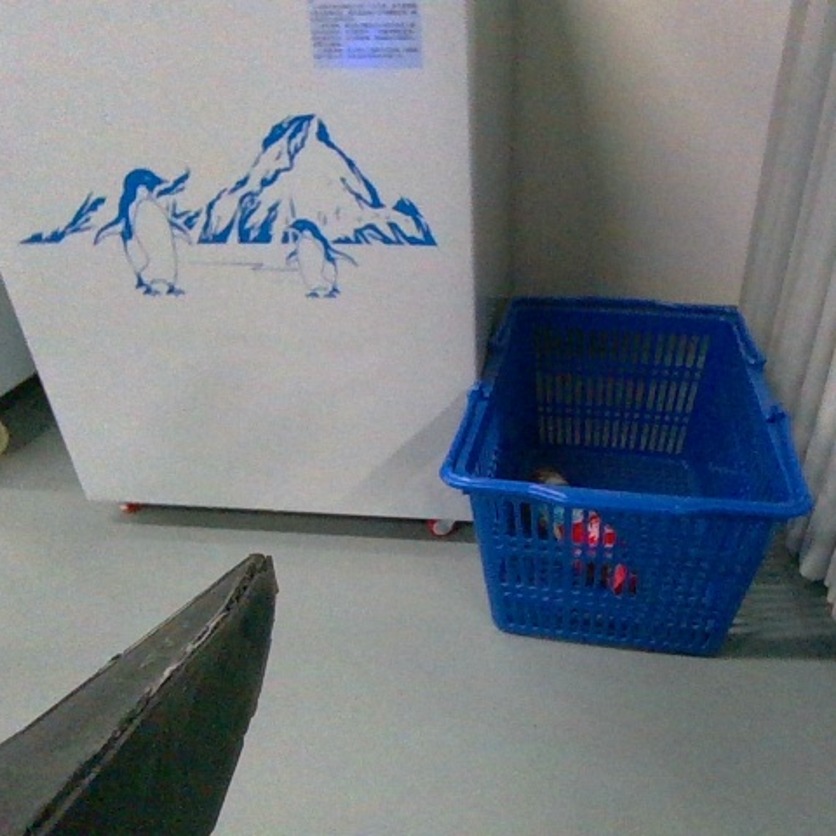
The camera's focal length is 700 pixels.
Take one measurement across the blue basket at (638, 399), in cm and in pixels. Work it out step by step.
Physical span: about 33.3 cm
Edge pixels: (447, 461), (806, 487)
Span in the image = sqrt((806 - 447)^2 + (487 - 461)^2) = 360 px
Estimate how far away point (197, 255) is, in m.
0.70
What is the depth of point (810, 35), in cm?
78.3
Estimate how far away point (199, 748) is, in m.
0.08
